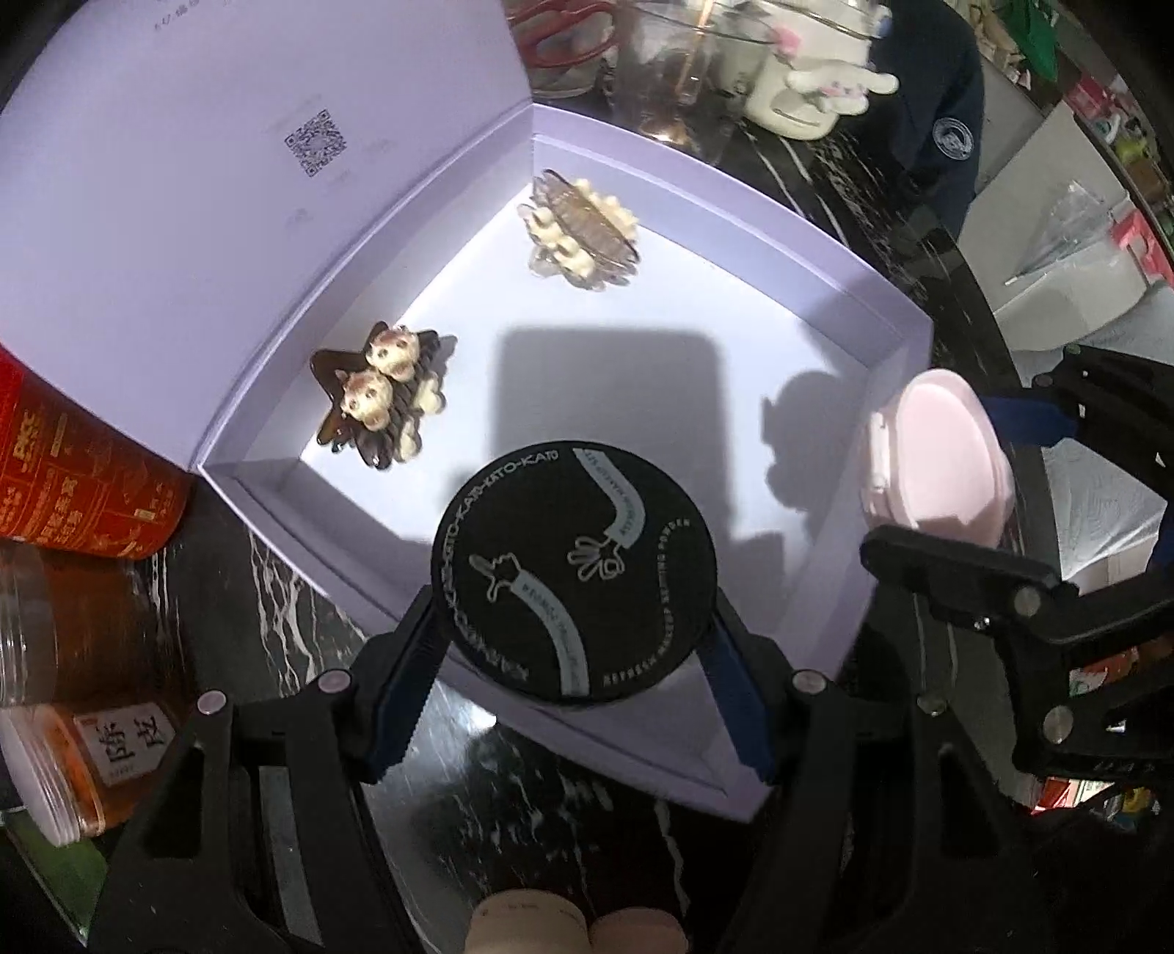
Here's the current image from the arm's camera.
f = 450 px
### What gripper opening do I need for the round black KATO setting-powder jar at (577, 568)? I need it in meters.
approx. 0.065 meters

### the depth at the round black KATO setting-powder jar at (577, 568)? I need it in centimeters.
approx. 9.8 centimeters

